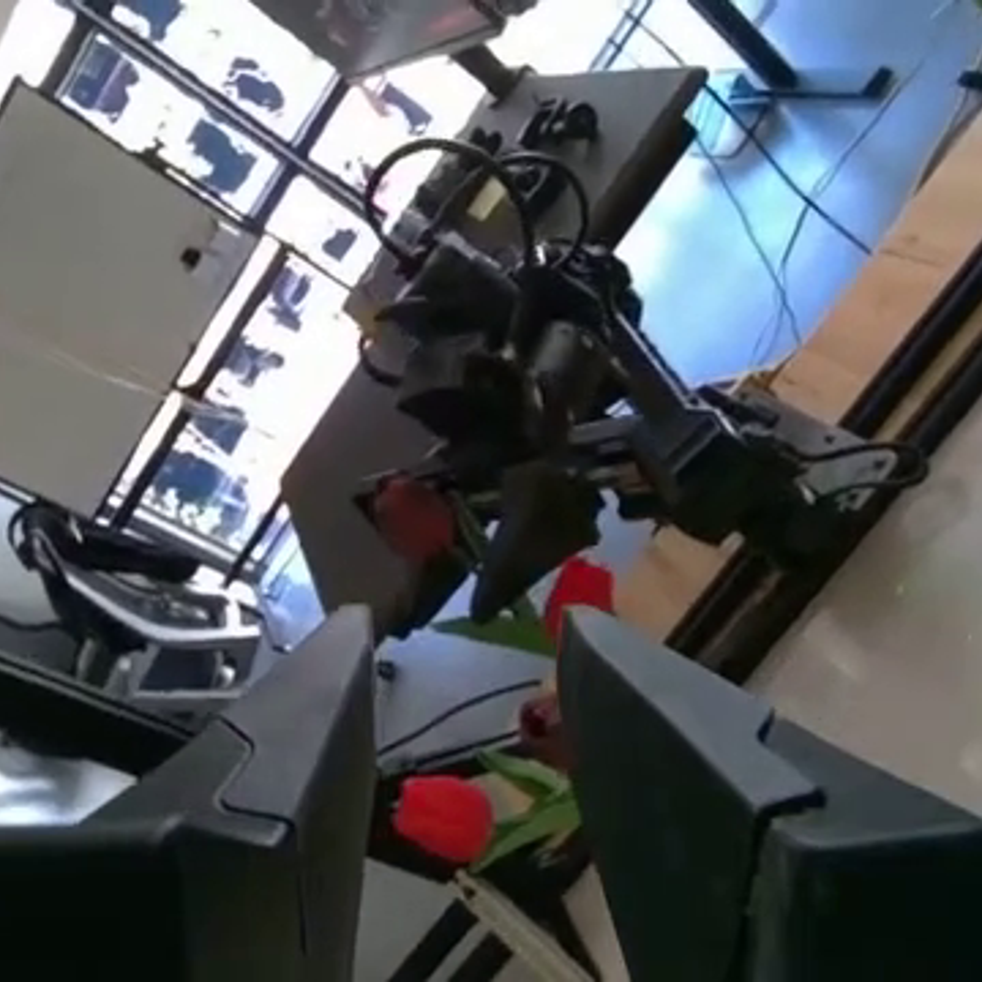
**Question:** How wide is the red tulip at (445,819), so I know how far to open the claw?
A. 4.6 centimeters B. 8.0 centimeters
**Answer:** A

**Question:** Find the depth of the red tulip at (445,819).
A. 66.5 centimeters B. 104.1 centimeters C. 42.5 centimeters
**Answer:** C

